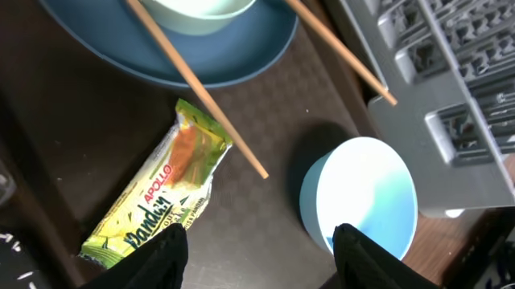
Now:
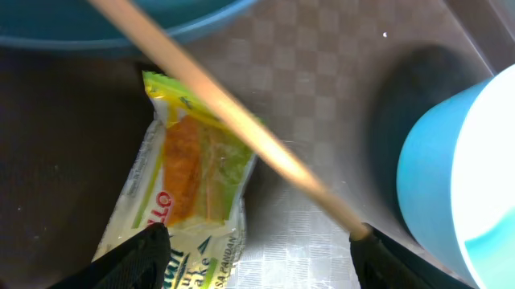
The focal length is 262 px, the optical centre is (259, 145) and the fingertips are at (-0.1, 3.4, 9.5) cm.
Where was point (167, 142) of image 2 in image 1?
[178, 137]
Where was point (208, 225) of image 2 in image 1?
[189, 188]
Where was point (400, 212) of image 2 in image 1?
[300, 214]
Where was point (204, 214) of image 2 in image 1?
[189, 180]
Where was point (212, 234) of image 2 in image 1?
[190, 194]
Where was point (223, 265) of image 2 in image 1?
[193, 212]
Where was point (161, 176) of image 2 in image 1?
[169, 155]
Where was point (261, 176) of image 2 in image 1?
[224, 168]
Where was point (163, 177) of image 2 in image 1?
[170, 156]
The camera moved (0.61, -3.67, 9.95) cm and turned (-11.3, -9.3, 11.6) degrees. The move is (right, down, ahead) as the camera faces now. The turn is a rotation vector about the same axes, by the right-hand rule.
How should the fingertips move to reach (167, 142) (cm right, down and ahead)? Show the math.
In image 1: (178, 137)
Lens distortion: small
Without the rotation = (178, 137) rotated by (11.3, 9.3, -11.6) degrees = (216, 98)
Shift in x = 216 - 167 = 49 px
Pixels from centre = 216 - 259 = -43 px
Depth = (focal length * move right - pixels from centre * move ahead) / shift = (262 * 0.61 - (-43) * 9.95) / 49 = (159.82 - (-427.85)) / 49 = 587.67 / 49 = 12.0 cm
Right of the camera = (x - centre x) * depth / focal length = (167 - 259) * 12.0 / 262 = -4.2 cm
Down from the camera = (y - centre y) * depth / focal length = (142 - 145) * 12.0 / 262 = -0.1 cm
Offset = (right, down, depth) - fingertips = (-4.2, -0.1, 12.0) - (-0.1, 3.4, 9.5) = (-4.1, -3.5, 2.5) cm
Would the fingertips close on that exact spot? no
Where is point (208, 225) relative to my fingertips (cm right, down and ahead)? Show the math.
In image 1: (189, 188)
Lens distortion: small
Without the rotation = (189, 188) rotated by (11.3, 9.3, -11.6) degrees = (238, 144)
Shift in y = 144 - 225 = -81 px
Pixels from centre = 144 - 145 = -1 px
Depth = (focal length * move down - pixels from centre * move ahead) / shift = (262 * (-3.67) - (-1) * 9.95) / (-81) = (-961.54 - (-9.95)) / (-81) = -951.59 / (-81) = 11.7 cm
Right of the camera = (x - centre x) * depth / focal length = (208 - 259) * 11.7 / 262 = -2.3 cm
Down from the camera = (y - centre y) * depth / focal length = (225 - 145) * 11.7 / 262 = 3.6 cm
Offset = (right, down, depth) - fingertips = (-2.3, 3.6, 11.7) - (-0.1, 3.4, 9.5) = (-2.2, 0.2, 2.2) cm
Would the fingertips close on that exact spot? no
